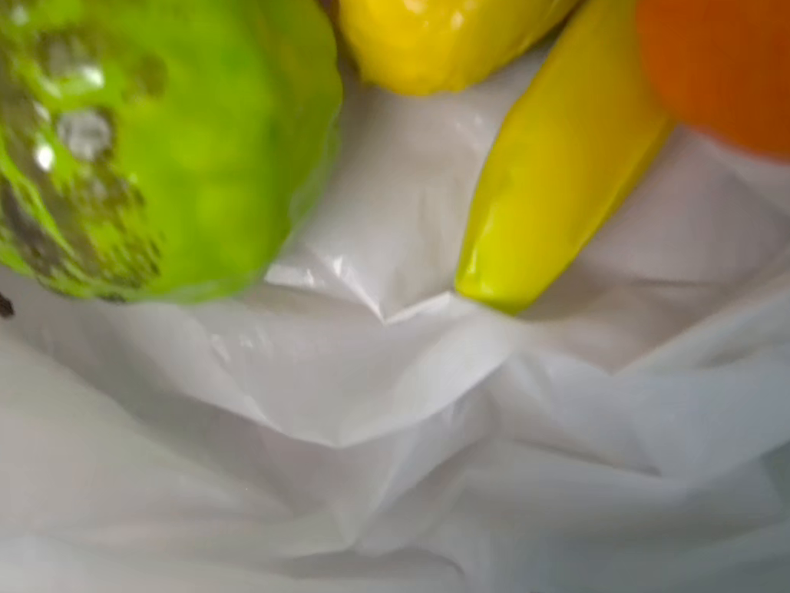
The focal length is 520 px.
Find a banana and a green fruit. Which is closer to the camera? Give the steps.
Banana: at (586, 128), depth ≈ 10.5 cm
Green fruit: at (141, 51), depth ≈ 7.4 cm
Compare the depths: 7.4 < 10.5
Answer: green fruit
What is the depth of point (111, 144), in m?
0.077
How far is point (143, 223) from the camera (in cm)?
8.3
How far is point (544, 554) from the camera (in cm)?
13.2
